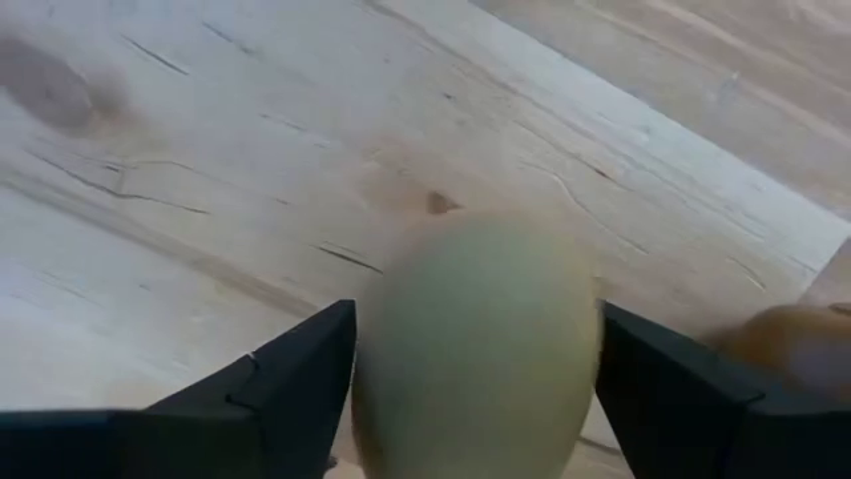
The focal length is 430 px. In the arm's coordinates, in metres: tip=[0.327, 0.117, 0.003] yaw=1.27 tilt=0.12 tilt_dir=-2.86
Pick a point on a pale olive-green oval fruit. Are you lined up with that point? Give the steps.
Pale olive-green oval fruit: pixel (478, 347)
Where the gripper would land: (475, 312)
Gap right in the picture ≈ 0.000 m
Gap up in the picture ≈ 0.004 m
Picture right, in the arm's axes = (cos(yaw), sin(yaw)) = (cos(1.27), sin(1.27)) = (0.296, 0.955)
Picture up, in the arm's axes = (-sin(yaw), cos(yaw)) = (-0.955, 0.296)
Move = gap right × picture right + gap up × picture up = 0.000 × (0.296, 0.955) + 0.004 × (-0.955, 0.296) = (-0.004, 0.001) m
Goal = tip + move = (0.327, 0.117) + (-0.004, 0.001) = (0.323, 0.118) m
Distance to move = √((-0.004)² + 0.001²) = 0.004 m
Lined up (within 0.02 m)? 0.004 < 0.02, so yes
